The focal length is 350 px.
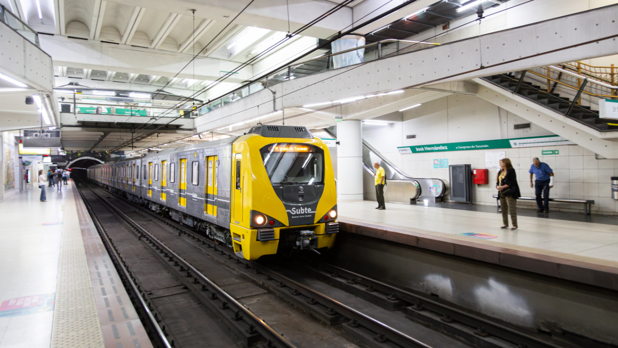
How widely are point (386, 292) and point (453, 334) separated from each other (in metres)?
1.43

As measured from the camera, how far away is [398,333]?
4.32 m

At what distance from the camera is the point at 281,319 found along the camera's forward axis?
5113 mm

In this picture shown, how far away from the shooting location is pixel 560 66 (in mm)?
10633

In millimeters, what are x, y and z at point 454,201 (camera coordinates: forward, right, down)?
(13148, 5454, 1022)

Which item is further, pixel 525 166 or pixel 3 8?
pixel 525 166

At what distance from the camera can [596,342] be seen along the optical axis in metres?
4.21

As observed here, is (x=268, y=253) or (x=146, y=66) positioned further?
(x=146, y=66)

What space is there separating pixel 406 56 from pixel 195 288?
8068 mm

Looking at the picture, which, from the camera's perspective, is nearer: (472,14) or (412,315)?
(412,315)

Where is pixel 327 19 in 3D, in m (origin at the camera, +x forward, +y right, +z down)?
(12.08, 0.62, -5.31)

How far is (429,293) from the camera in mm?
6324

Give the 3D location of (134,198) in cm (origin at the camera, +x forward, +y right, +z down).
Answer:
(2027, -1005, 144)

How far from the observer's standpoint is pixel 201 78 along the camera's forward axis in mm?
18922

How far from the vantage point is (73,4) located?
13.0m

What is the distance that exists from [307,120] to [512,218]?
10.5 meters

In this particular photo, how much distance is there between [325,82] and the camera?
1264cm

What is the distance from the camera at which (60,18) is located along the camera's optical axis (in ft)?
42.3

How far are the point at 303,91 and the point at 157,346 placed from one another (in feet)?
35.5

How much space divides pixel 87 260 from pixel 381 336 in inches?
238

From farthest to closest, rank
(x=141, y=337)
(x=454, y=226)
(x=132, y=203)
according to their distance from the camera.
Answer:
1. (x=132, y=203)
2. (x=454, y=226)
3. (x=141, y=337)

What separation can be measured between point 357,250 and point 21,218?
12356mm

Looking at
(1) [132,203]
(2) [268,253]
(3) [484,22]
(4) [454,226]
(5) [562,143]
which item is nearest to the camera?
(2) [268,253]
